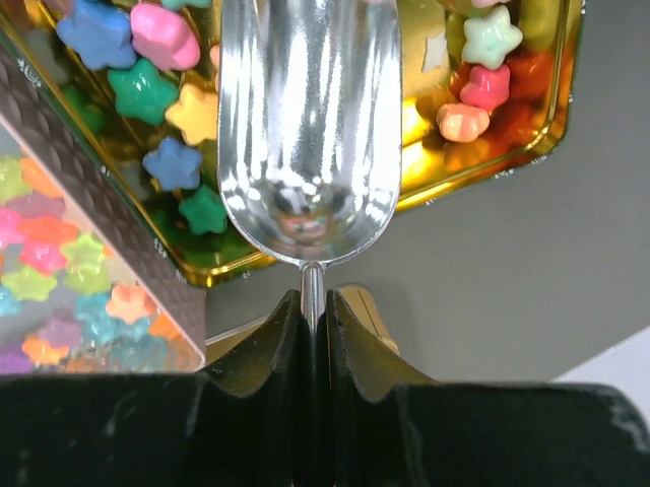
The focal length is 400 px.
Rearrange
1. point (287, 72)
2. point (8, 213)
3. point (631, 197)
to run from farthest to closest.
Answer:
point (631, 197), point (8, 213), point (287, 72)

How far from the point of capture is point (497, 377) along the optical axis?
409 mm

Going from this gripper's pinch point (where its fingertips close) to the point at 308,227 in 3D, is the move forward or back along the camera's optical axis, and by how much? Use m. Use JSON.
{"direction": "back", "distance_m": 0.040}

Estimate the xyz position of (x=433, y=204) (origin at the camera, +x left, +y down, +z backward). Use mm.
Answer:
(-65, -26, -240)

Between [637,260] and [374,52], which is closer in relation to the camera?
[374,52]

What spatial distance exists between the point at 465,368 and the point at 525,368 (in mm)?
83

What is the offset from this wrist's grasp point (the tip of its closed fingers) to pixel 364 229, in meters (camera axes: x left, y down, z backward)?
(-0.015, -0.025, 0.039)

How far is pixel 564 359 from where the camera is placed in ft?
1.396

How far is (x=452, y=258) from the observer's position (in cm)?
27.5

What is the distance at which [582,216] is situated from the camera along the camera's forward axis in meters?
0.282

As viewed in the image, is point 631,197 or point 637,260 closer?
point 631,197

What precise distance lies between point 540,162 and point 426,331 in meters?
0.154

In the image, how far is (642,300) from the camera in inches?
15.20

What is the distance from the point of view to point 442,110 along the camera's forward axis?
196mm

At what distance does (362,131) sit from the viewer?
0.104 metres

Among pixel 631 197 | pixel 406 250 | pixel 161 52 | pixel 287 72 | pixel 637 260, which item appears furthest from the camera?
pixel 637 260

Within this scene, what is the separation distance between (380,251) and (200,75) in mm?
146

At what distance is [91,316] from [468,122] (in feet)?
0.734

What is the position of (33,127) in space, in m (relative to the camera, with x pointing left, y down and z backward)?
(0.093, -0.038, -0.125)

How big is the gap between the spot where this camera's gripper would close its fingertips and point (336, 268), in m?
0.106

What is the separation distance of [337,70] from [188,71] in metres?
0.088

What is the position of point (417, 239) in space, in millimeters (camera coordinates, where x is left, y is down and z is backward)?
(-60, -5, -256)

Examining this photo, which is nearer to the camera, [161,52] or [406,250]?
[161,52]

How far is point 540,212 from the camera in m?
0.269

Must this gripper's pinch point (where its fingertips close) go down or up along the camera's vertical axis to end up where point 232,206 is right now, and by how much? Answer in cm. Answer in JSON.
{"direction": "up", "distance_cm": 3.1}

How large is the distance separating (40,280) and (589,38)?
0.302m

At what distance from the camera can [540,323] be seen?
0.362 meters
